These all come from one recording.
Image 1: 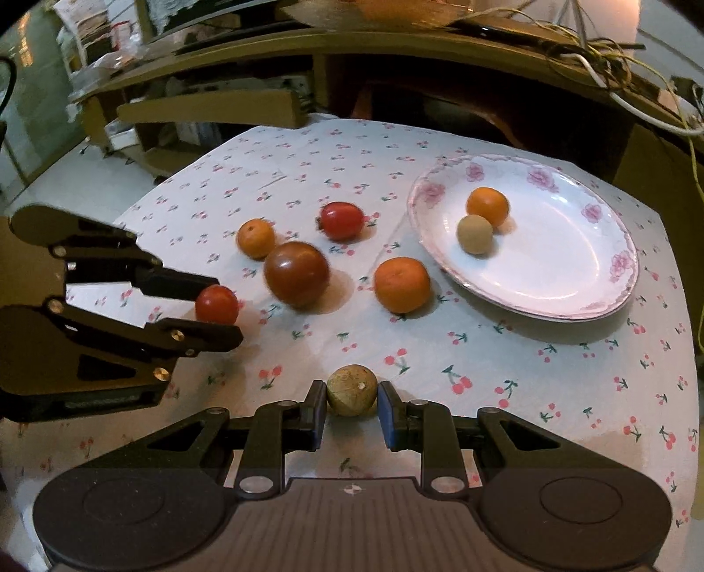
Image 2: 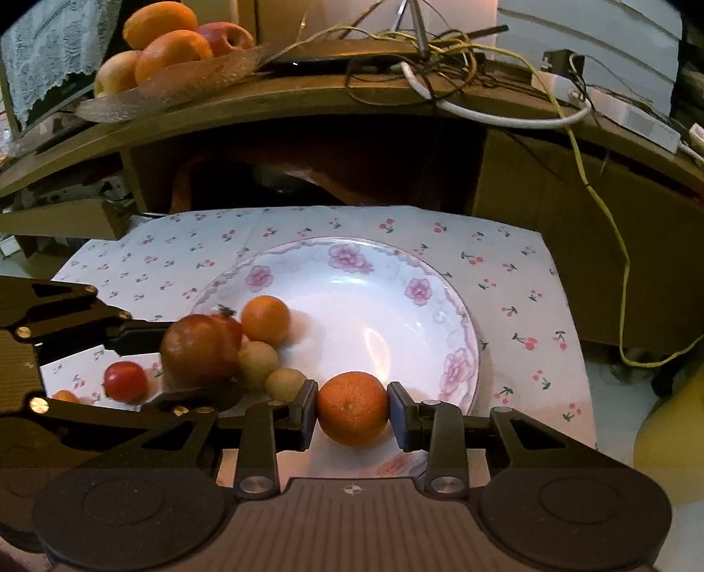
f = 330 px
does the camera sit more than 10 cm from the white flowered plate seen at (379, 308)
yes
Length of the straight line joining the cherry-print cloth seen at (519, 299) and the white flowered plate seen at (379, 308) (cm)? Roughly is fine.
roughly 11 cm
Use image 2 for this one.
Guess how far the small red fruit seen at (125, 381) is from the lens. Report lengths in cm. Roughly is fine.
roughly 17 cm
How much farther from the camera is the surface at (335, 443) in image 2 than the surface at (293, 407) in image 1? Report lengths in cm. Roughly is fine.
6 cm
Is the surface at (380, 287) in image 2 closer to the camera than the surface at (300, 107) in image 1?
yes
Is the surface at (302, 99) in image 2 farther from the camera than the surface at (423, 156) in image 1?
no
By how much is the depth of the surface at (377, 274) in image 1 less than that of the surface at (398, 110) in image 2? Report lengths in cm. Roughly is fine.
3 cm
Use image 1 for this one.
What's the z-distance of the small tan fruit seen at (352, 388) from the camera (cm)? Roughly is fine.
roughly 13 cm
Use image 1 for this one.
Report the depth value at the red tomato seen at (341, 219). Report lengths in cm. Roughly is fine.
roughly 23 cm
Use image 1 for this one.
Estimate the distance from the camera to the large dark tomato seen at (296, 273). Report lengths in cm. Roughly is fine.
roughly 19 cm
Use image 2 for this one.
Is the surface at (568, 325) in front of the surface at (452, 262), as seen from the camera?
yes
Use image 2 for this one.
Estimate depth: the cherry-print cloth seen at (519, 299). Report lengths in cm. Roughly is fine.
roughly 22 cm
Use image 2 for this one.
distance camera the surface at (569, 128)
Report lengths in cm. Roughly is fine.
roughly 20 cm
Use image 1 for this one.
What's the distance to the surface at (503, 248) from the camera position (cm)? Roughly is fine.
roughly 22 cm
